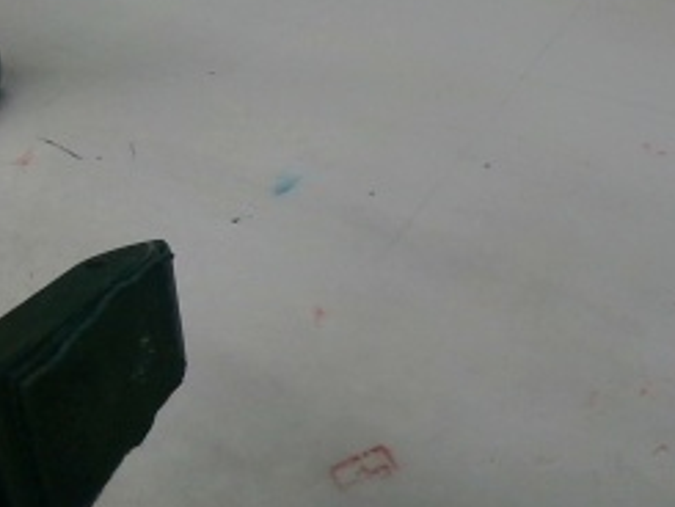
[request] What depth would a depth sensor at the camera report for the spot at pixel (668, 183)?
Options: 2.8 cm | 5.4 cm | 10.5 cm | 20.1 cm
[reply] 20.1 cm
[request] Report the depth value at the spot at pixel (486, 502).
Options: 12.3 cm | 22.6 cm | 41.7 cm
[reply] 12.3 cm
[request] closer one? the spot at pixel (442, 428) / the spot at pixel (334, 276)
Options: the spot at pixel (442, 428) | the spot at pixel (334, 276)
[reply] the spot at pixel (442, 428)
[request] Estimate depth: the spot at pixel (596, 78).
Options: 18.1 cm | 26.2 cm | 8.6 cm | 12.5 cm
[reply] 26.2 cm
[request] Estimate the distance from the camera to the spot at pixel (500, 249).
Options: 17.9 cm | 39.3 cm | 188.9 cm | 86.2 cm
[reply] 17.9 cm
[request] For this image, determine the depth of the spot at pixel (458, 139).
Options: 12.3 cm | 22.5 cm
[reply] 22.5 cm
